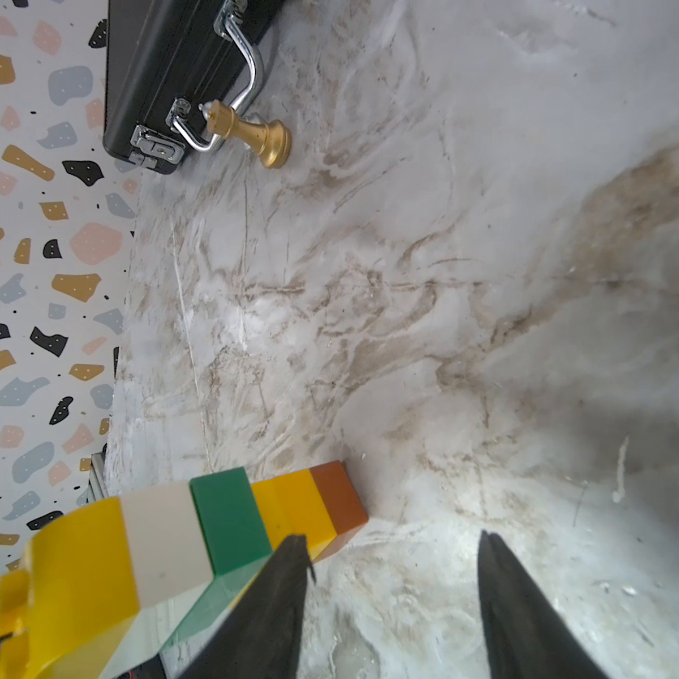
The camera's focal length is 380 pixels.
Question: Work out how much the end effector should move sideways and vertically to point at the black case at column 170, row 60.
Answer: Left 174 millimetres and up 135 millimetres.

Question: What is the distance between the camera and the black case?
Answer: 290 millimetres.

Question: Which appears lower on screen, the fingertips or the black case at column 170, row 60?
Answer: The fingertips.

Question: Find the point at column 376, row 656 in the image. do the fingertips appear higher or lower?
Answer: Higher.

